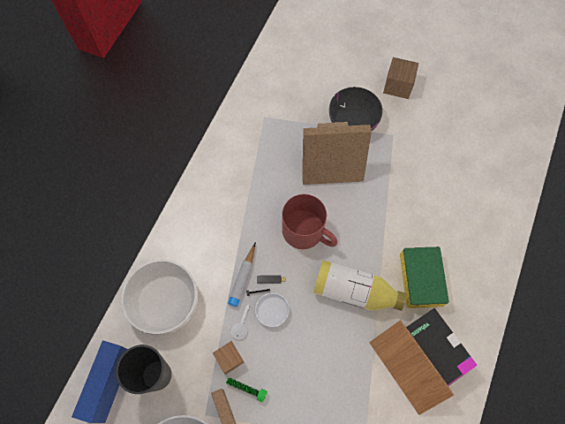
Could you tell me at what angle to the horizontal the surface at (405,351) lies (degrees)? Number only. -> 45
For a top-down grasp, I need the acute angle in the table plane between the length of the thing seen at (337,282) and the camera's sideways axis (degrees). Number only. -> 17
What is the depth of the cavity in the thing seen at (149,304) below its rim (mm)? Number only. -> 45
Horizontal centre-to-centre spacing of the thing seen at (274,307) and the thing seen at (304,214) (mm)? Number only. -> 154
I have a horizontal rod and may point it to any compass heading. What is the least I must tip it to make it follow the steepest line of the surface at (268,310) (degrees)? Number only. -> 0
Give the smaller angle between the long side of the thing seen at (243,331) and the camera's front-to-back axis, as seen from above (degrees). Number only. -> 27
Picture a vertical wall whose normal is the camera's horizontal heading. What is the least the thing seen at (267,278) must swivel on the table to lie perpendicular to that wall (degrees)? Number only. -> 88
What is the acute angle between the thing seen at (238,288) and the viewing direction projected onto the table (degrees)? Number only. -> 18
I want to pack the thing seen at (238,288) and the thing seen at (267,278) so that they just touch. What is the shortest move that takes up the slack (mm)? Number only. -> 13
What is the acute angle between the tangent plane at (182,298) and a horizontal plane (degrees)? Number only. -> 0
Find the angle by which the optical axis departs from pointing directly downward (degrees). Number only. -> 22
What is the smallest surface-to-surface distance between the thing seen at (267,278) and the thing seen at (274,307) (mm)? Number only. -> 20
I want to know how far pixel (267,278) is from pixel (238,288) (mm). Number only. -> 53
